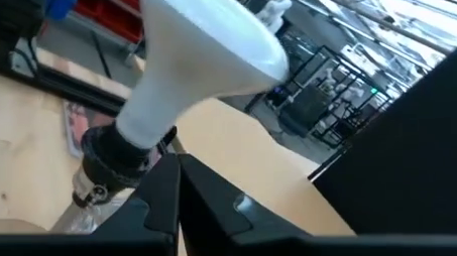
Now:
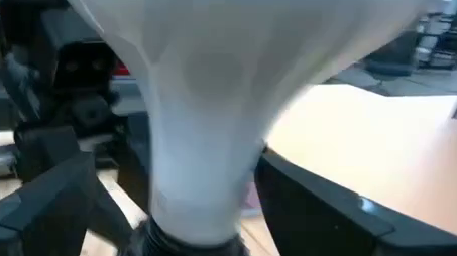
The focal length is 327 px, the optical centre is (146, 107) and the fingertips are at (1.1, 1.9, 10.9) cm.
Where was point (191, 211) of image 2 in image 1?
[140, 126]
